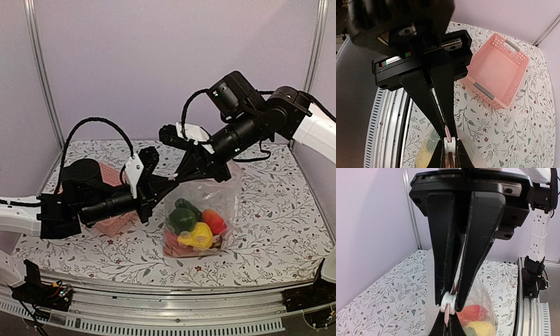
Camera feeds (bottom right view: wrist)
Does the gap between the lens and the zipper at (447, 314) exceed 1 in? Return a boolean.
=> true
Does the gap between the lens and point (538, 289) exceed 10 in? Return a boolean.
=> true
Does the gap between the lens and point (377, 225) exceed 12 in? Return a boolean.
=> true
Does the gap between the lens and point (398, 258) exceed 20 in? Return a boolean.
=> true
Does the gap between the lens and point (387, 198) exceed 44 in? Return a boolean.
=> false
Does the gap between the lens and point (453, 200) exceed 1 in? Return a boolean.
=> true
